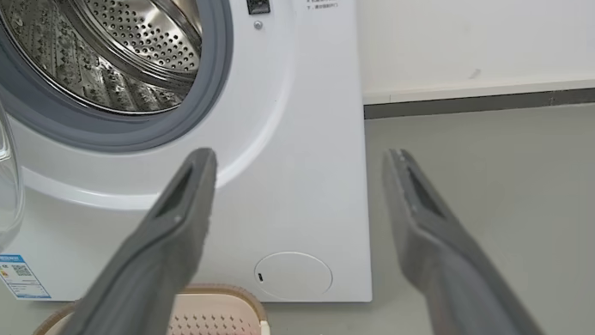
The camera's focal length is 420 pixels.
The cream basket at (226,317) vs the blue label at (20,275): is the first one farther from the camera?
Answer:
no
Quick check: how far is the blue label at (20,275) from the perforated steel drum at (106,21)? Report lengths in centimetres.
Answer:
around 49.2 cm
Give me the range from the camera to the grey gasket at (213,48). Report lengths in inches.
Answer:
around 17.8 in
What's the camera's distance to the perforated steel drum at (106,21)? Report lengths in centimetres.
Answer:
around 83.2 cm
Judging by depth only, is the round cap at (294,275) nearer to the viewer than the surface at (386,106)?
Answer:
yes
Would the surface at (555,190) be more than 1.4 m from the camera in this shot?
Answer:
no
